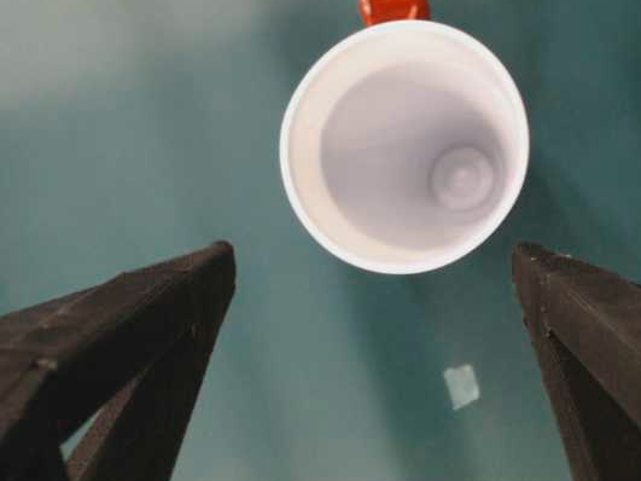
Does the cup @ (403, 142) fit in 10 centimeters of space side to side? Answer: yep
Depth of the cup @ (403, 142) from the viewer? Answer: 0.287 meters
